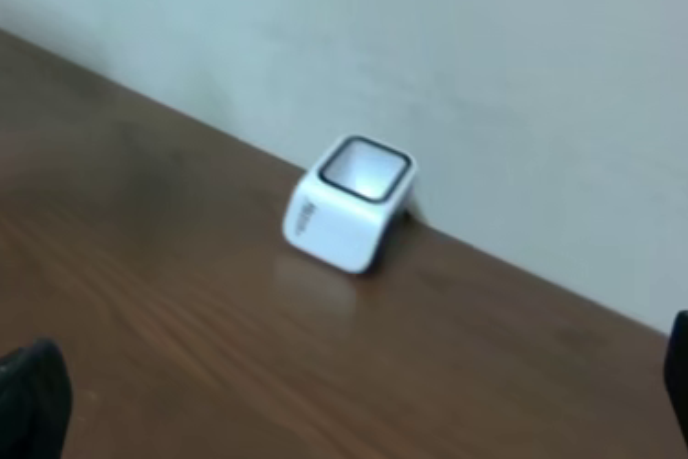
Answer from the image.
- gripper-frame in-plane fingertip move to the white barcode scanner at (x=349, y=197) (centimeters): 0.4 left; 17.4 down
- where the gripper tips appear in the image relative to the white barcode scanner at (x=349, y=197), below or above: below
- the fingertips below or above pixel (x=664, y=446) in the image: above
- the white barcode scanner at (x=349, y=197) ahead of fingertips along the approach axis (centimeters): 38.9
